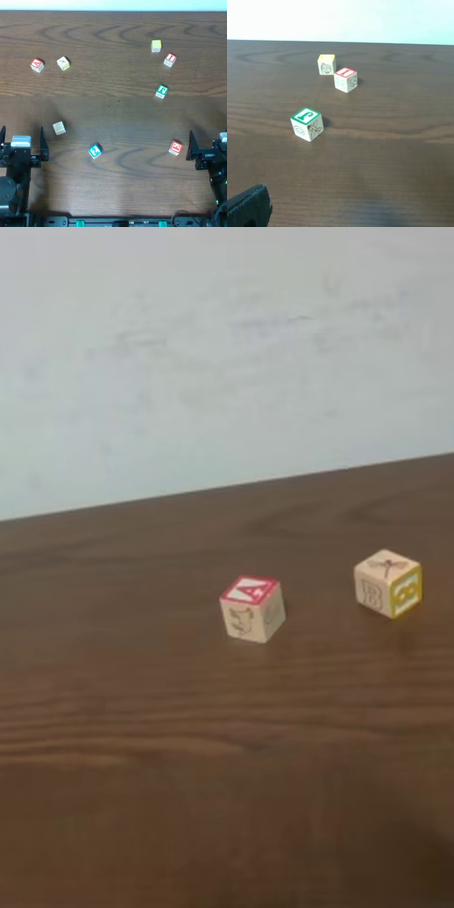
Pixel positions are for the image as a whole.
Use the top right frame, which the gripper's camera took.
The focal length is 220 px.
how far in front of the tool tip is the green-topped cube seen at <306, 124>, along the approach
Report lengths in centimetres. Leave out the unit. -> 17.9
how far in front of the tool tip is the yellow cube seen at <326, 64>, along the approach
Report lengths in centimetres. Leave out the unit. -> 35.2
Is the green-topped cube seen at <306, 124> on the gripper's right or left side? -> left
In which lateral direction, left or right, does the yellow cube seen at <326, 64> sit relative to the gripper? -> left
